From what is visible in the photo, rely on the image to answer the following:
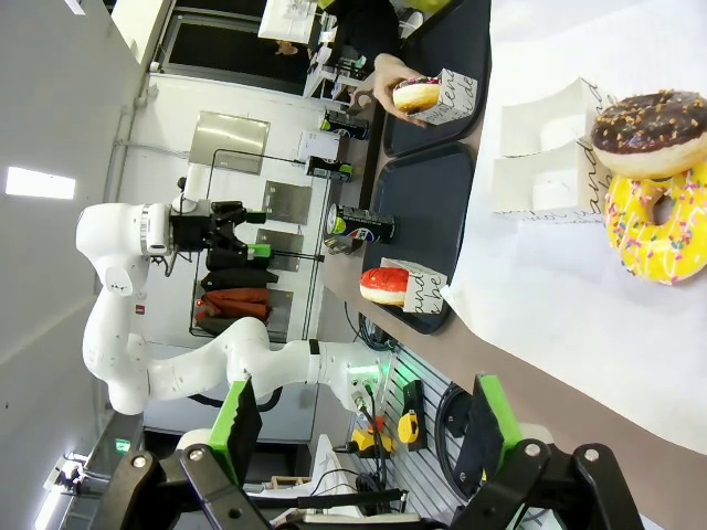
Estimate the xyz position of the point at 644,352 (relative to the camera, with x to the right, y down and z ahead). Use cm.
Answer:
(20.6, 5.7, 22.7)

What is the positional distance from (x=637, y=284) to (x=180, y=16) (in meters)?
4.966

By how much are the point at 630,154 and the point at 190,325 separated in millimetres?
4573

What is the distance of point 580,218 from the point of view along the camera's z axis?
28.6 cm

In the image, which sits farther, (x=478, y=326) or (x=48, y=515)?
(x=48, y=515)

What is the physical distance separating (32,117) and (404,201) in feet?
7.779

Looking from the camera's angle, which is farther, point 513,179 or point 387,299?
point 387,299

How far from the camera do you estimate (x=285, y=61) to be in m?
4.119

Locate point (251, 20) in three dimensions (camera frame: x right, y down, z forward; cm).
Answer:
(-118.8, -291.4, 386.8)

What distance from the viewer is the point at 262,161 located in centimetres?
419.3

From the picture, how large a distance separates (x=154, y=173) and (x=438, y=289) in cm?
411.0

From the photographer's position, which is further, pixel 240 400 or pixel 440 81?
pixel 440 81

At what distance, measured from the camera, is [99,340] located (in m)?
0.704

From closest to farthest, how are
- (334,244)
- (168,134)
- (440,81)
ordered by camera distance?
(440,81)
(334,244)
(168,134)

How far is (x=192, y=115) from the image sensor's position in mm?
3824

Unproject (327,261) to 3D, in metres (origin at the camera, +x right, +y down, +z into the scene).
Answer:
(-0.076, -0.033, 1.129)

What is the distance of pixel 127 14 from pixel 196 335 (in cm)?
352.7

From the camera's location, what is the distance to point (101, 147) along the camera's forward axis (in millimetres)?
2801

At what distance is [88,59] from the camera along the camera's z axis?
2137mm

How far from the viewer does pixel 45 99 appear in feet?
5.796

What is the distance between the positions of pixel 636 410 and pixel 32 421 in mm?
3179

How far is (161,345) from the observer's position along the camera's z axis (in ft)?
13.587

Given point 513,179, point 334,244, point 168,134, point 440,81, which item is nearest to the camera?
point 513,179
